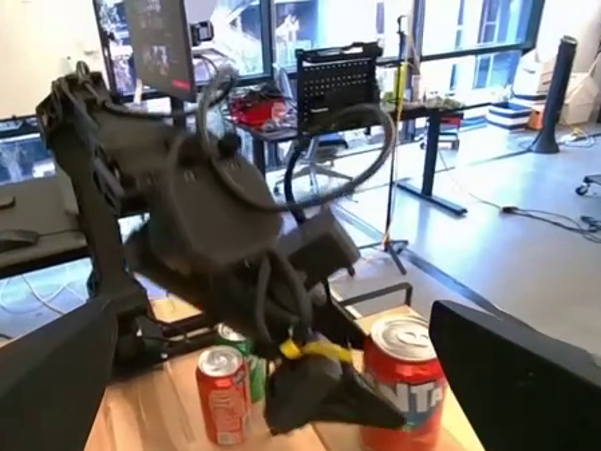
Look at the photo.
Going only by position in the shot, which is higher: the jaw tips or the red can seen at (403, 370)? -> The jaw tips are higher in the shot.
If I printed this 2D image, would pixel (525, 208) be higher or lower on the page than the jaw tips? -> Pixel (525, 208) is higher in the 2D image.
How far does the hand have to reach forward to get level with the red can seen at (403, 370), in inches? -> Roughly 6.7 inches.
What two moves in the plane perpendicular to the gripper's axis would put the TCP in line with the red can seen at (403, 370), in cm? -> It's 10.7 centimeters to the right and 14.7 centimeters down.
